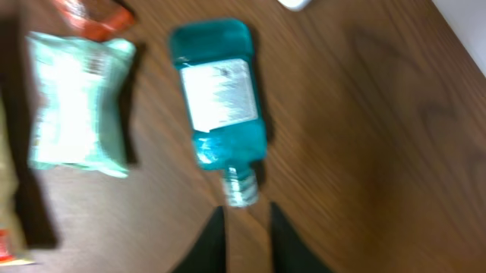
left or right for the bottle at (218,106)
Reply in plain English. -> To bring the tool in line with the bottle at (218,106), nudge it left.
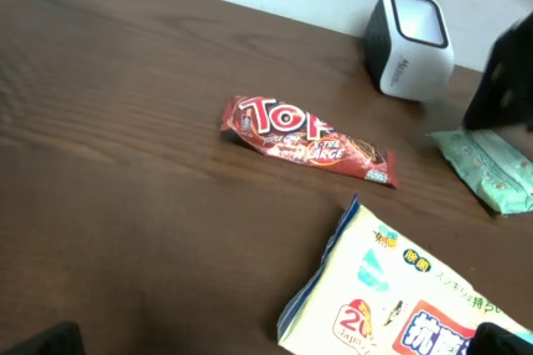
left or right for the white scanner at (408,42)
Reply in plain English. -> To bring the tool in line with the white scanner at (408,42), nudge it right.
